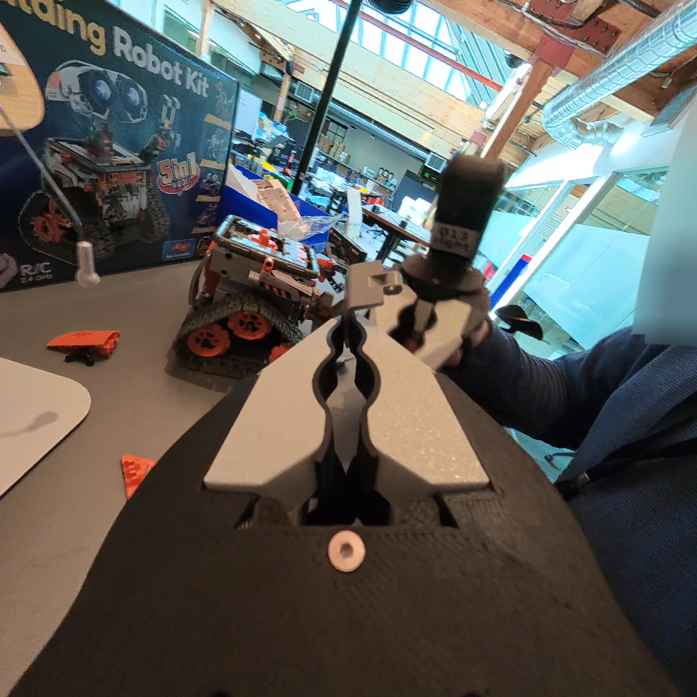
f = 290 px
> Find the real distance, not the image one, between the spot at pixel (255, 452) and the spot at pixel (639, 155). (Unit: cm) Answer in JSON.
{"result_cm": 453.3}
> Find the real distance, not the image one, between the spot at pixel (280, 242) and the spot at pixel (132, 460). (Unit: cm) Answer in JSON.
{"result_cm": 22.9}
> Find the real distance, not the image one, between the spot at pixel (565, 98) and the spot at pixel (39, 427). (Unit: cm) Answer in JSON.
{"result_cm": 450.0}
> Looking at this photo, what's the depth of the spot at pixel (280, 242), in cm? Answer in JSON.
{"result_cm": 30.8}
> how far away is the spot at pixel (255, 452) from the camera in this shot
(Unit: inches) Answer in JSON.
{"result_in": 2.8}
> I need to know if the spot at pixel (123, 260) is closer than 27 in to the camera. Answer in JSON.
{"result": true}
